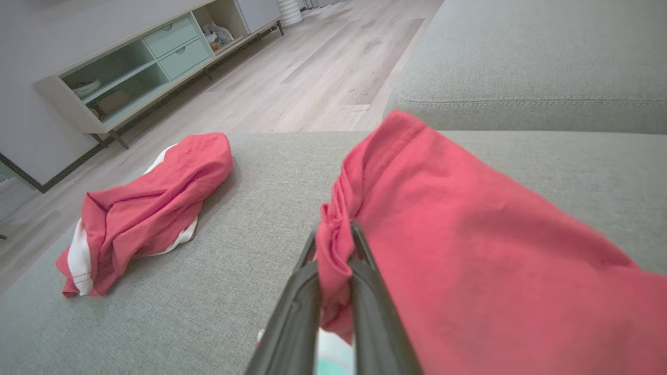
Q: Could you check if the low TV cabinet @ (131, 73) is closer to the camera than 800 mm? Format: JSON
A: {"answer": false}
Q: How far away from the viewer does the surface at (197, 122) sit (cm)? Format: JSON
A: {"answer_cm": 154.6}
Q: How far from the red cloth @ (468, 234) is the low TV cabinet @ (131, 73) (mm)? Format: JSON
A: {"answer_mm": 2167}
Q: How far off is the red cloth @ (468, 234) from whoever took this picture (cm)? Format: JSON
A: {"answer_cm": 12.8}
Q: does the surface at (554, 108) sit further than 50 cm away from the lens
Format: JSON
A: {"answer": false}
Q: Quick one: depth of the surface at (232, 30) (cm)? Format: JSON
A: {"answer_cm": 218.6}
